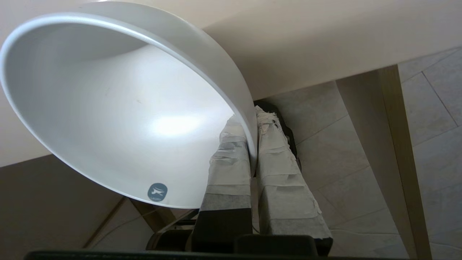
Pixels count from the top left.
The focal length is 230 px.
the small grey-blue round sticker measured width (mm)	12
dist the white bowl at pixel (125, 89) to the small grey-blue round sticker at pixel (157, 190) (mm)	69
